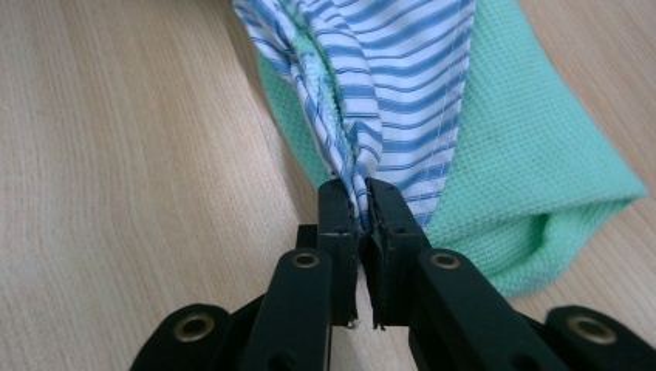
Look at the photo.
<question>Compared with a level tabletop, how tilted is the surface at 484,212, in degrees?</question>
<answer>approx. 11°</answer>
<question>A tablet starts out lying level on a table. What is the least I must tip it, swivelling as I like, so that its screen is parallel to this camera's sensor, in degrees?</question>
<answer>approx. 22°</answer>
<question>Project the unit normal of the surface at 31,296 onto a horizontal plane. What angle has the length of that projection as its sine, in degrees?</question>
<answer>approx. 0°</answer>
